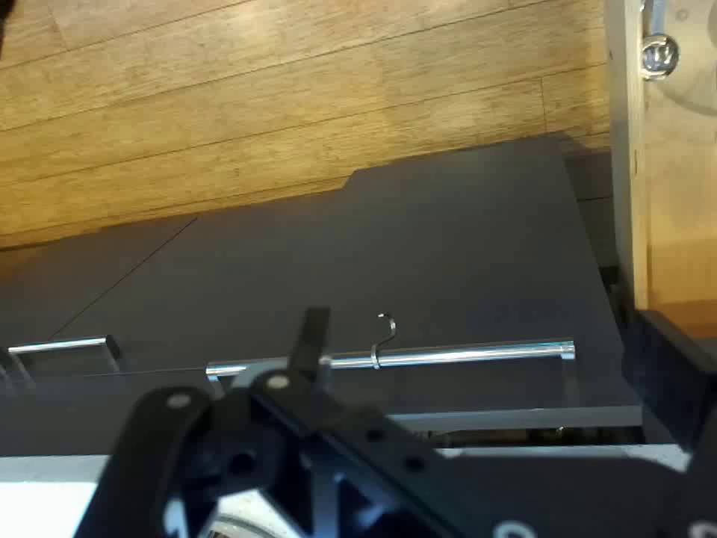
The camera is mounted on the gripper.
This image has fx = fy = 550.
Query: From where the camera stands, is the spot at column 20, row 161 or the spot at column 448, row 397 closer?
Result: spot at column 448, row 397
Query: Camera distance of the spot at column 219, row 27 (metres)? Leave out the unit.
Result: 1.067
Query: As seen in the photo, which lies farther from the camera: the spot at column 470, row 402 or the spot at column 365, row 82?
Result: spot at column 365, row 82
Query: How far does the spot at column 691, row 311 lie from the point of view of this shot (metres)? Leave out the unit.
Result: 0.638
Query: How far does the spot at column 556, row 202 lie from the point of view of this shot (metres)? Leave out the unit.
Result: 0.766
